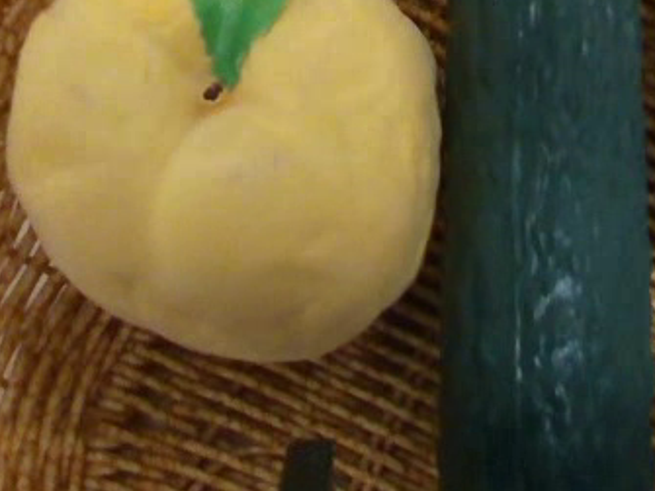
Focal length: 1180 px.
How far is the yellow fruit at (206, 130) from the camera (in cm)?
20.0
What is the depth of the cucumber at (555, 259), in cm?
20.2
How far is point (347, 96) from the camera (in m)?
0.198
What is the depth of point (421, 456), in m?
0.257
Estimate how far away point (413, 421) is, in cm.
25.8
